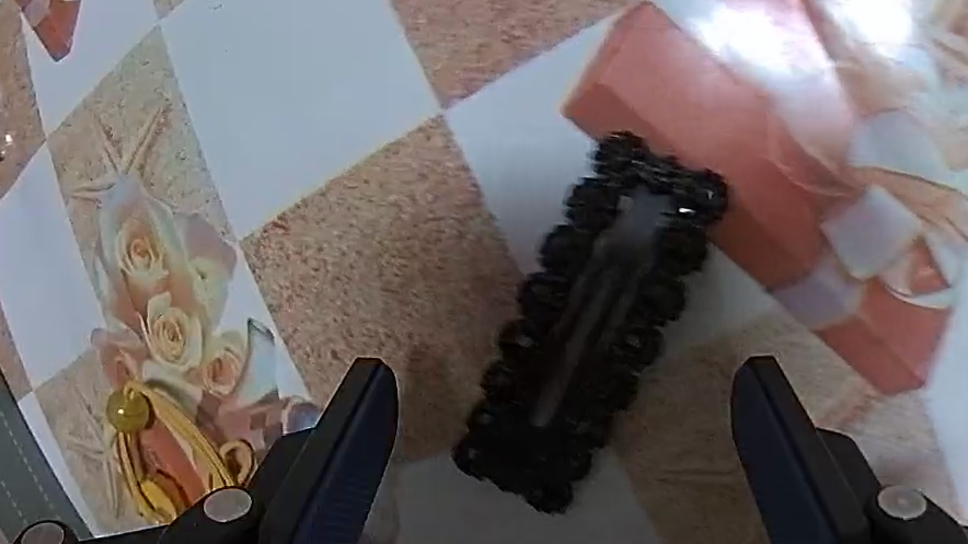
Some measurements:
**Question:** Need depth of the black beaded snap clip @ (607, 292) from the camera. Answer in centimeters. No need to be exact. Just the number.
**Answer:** 13

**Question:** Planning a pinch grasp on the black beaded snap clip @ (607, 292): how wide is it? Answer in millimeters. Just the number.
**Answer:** 30

